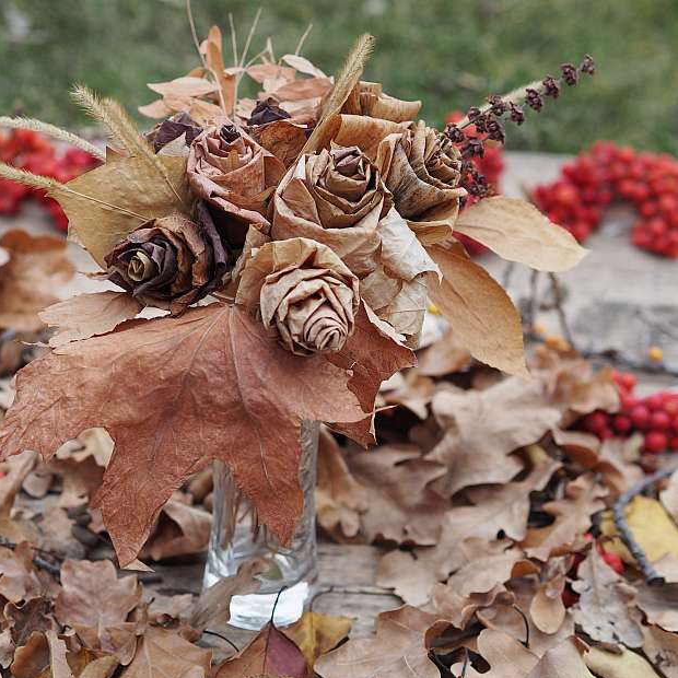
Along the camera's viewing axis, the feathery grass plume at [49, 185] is 25.6 in out.
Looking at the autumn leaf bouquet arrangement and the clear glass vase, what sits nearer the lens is the autumn leaf bouquet arrangement.
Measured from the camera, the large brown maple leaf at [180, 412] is 25.3 in away.
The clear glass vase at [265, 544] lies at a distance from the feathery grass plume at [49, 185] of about 8.9 in.
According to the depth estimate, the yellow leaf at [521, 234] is 28.2 in from the camera.
